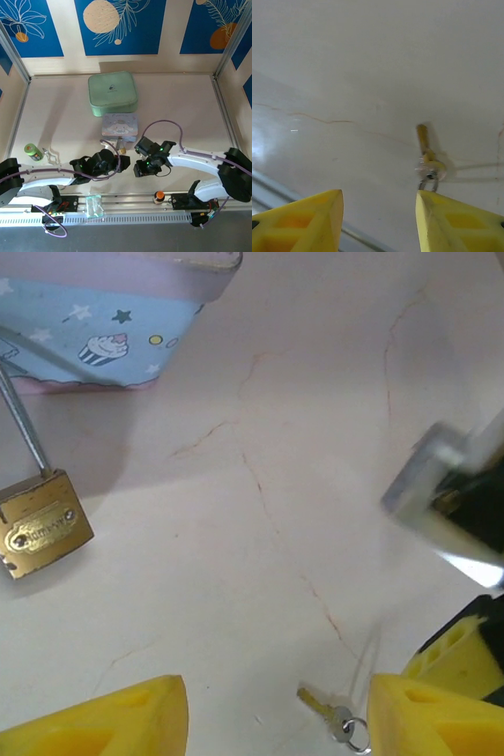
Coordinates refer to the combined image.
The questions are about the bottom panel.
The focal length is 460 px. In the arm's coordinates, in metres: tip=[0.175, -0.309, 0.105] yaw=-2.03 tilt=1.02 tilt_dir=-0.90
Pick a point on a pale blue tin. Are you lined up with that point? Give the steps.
Pale blue tin: pixel (73, 321)
Where the gripper would land if lowered straight down: (137, 707)
Error right in the image: about -0.050 m
Error up in the image: about 0.111 m
Image right, in the arm's axes = (cos(yaw), sin(yaw)) = (cos(-2.03), sin(-2.03)) = (-0.443, -0.896)
Image up, in the arm's axes = (-sin(yaw), cos(yaw)) = (0.896, -0.443)
Move = error right * image right + error up * image up = -0.050 * (-0.443, -0.896) + 0.111 * (0.896, -0.443) = (0.122, -0.004) m
Goal = tip + move = (0.175, -0.309) + (0.122, -0.004) = (0.297, -0.313) m
Distance to move = sqrt(0.122^2 + (-0.004)^2) = 0.122 m
Lined up (within 0.02 m)? 0.122 >= 0.02, so no
